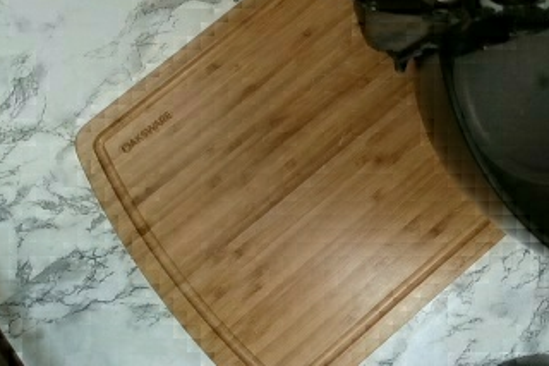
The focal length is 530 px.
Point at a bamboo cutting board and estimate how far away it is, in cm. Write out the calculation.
Position in the image: (280, 186)
Edges: (179, 53), (395, 329)
Size in the image = sqrt((395 - 179)^2 + (329 - 53)^2) = 350 px
Real size: about 29.7 cm
Distance = focal length * real size / size in the image = 530 * 29.7 / 350 = 45.0 cm
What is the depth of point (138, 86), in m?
0.470
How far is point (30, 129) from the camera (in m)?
0.476
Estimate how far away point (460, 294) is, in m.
0.427
